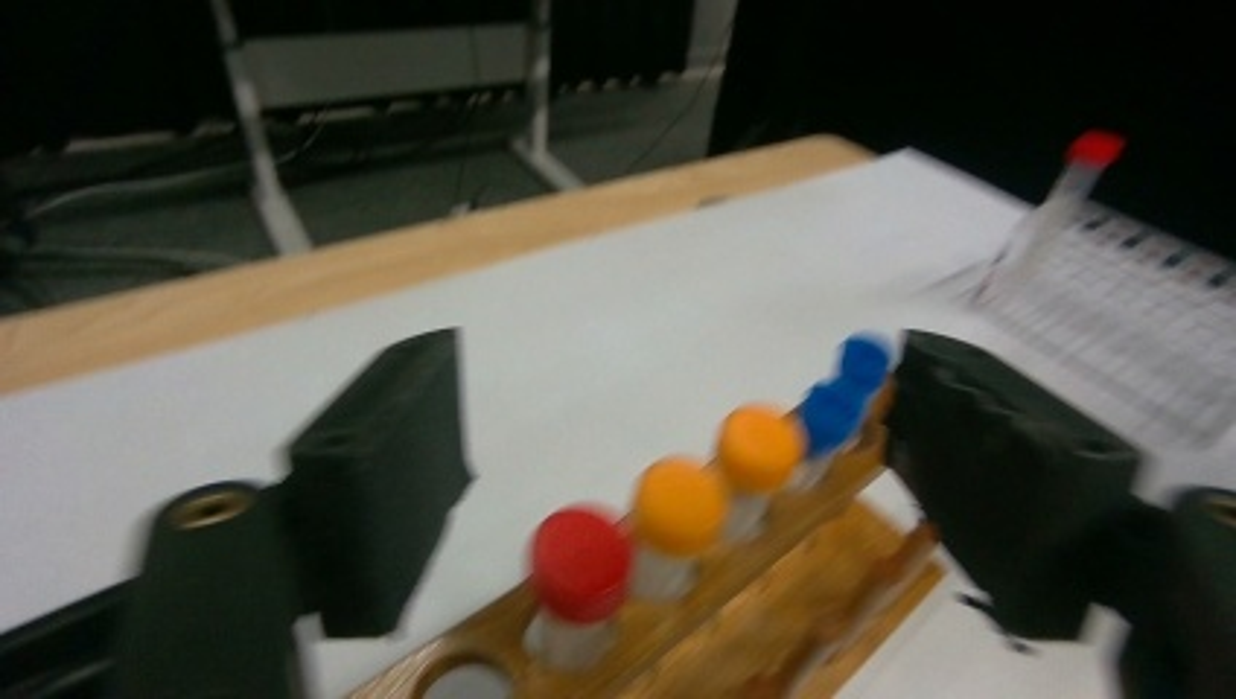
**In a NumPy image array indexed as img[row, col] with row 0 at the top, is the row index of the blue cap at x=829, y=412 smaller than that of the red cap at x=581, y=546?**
yes

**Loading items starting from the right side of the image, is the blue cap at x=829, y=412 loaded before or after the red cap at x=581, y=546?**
before

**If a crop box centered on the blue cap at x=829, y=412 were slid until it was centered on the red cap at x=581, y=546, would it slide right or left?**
left

